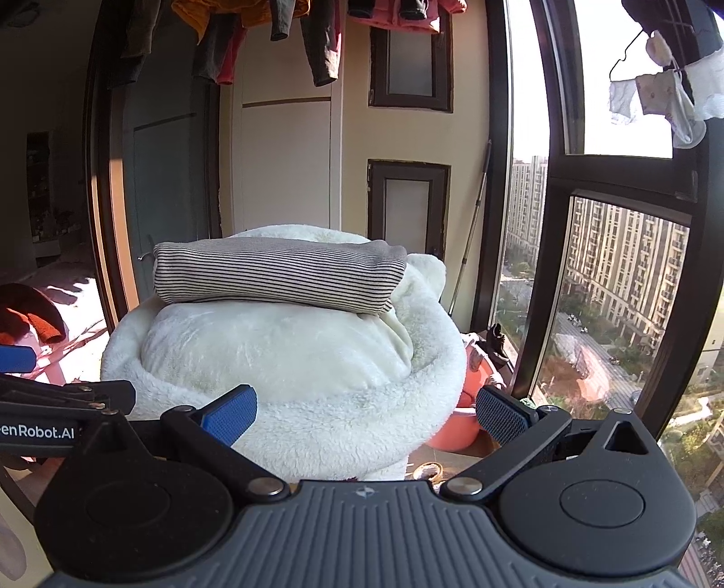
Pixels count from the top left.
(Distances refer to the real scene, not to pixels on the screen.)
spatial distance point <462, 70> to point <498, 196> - 0.74 m
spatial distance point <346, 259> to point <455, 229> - 1.57 m
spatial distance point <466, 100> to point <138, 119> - 1.96 m
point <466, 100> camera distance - 1.51 m
